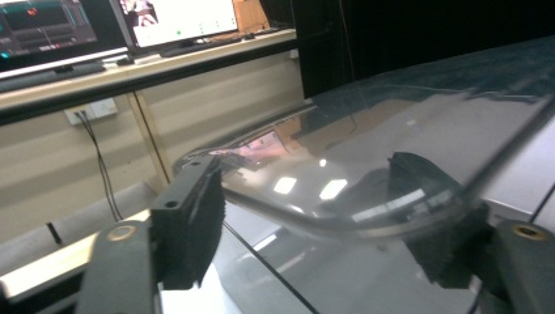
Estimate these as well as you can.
Query: Depth check: is point (186,50) in front of point (185,247) from the camera's point of view?
Result: No.
Query: Depth check: is point (338,258) in front of point (313,30) from the camera's point of view?
Result: Yes.
Query: Depth check: is point (246,18) in front of point (21,68) from the camera's point of view?
Result: No.
Query: How far are point (338,258) and point (313,30) from each other, in cm?
Result: 123
